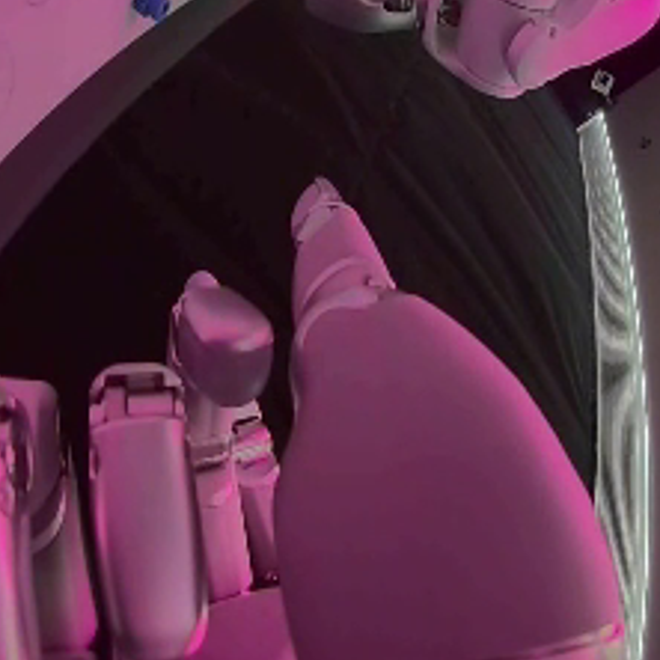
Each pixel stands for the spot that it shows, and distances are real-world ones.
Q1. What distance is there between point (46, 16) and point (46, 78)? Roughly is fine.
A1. approx. 4 centimetres

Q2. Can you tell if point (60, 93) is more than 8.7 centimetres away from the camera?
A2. yep

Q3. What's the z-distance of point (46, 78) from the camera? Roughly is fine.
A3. approx. 18 centimetres

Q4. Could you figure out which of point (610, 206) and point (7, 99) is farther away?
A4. point (610, 206)

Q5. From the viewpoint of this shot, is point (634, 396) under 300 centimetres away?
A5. yep

